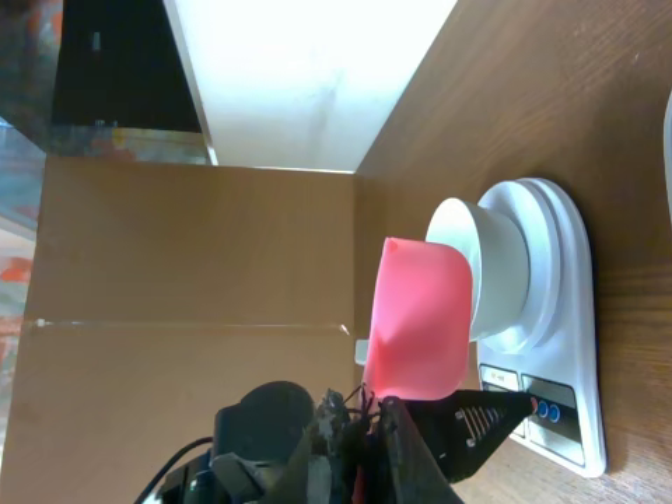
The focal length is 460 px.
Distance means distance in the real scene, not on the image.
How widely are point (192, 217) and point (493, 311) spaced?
98.6cm

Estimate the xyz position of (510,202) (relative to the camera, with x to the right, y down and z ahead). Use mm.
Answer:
(139, -40, 353)

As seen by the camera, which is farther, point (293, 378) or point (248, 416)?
point (293, 378)

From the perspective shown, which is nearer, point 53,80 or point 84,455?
point 84,455

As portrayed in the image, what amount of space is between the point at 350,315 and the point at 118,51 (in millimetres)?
929

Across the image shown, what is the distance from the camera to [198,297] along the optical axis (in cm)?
113.6

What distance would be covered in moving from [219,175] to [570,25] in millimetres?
987

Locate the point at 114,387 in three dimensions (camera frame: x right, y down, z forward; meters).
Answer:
(-0.502, 0.308, 1.071)

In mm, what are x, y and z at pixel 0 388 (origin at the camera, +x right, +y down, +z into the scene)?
(-1702, 697, 2438)

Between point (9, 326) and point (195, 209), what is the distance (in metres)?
1.951

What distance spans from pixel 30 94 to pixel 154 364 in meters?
0.780

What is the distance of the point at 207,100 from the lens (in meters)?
0.882

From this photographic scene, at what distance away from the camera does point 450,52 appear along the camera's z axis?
600mm

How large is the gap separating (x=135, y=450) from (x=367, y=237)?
2.325ft

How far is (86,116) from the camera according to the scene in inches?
47.24

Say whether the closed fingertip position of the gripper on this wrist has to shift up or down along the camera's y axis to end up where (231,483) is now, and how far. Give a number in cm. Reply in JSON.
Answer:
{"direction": "down", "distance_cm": 11.3}

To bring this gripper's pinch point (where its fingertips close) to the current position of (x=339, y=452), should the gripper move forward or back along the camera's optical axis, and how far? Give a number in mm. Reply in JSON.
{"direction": "back", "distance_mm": 26}

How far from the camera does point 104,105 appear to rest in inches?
47.61

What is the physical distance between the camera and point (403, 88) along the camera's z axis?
0.803 m

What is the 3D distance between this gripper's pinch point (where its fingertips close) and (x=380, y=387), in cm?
0.9

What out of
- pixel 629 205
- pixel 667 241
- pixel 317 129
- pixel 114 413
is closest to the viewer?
pixel 667 241

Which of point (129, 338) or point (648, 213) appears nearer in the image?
point (648, 213)

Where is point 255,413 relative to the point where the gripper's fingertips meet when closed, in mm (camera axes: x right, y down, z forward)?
(-58, 69, 202)

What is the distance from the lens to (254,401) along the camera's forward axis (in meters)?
0.305

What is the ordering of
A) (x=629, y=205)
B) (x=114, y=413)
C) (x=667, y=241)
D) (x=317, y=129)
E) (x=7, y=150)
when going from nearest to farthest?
(x=667, y=241) → (x=629, y=205) → (x=317, y=129) → (x=114, y=413) → (x=7, y=150)

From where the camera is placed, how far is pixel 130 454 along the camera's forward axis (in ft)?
3.438

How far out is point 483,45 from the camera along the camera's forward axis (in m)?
0.501
